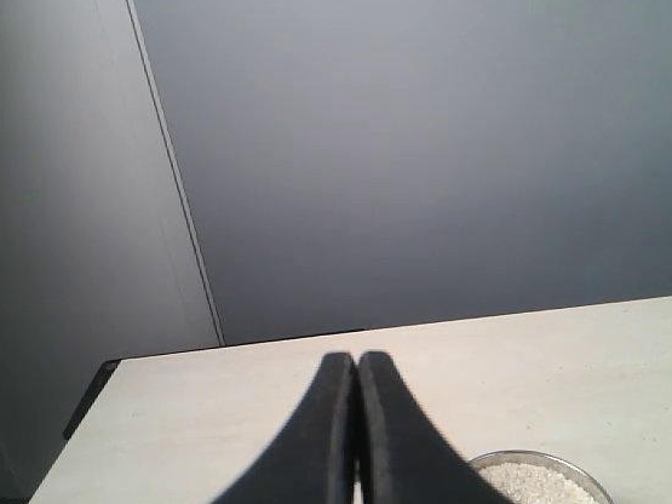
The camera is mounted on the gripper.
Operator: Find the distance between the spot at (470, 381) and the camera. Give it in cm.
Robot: About 73.8 cm
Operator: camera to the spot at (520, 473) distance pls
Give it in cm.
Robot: About 52.1 cm
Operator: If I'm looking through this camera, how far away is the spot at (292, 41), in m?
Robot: About 0.952 m
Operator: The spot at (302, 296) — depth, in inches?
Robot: About 45.5 in
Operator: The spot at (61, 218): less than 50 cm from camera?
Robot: No
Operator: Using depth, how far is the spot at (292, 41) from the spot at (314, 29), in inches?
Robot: About 1.6 in
